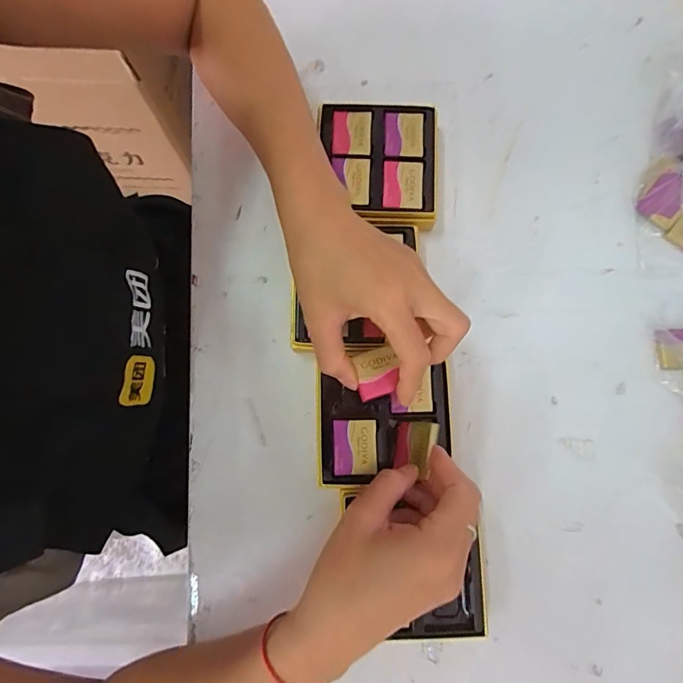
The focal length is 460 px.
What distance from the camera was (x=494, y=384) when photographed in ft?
1.204

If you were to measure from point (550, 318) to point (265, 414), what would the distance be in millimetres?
242

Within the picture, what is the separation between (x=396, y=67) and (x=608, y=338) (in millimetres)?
299

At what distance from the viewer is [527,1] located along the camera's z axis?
429 mm

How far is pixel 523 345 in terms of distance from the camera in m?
0.372

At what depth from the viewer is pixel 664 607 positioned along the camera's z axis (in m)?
0.336

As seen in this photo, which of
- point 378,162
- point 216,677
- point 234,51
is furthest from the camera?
point 378,162

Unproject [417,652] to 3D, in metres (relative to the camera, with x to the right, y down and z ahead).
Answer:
(0.054, 0.224, 0.331)

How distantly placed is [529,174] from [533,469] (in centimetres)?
24.9

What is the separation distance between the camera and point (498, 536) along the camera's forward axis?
0.347 m

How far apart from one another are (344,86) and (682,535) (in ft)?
1.504

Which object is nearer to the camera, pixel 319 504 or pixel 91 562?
pixel 319 504

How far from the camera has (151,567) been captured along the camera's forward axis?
2.510ft

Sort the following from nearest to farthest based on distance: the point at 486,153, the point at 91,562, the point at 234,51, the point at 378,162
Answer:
the point at 234,51 < the point at 378,162 < the point at 486,153 < the point at 91,562

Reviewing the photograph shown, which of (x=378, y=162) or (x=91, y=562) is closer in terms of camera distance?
(x=378, y=162)

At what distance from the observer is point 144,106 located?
0.812 metres

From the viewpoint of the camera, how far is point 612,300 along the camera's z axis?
0.375m

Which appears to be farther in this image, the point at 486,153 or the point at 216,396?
the point at 486,153

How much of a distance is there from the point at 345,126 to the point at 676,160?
0.278m

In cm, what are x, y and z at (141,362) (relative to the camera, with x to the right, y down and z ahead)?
(-13.4, 1.4, 30.9)

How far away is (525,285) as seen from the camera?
379 millimetres

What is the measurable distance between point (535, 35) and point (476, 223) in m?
0.194

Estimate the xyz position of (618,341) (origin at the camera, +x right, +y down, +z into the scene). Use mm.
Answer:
(222, 0, 369)
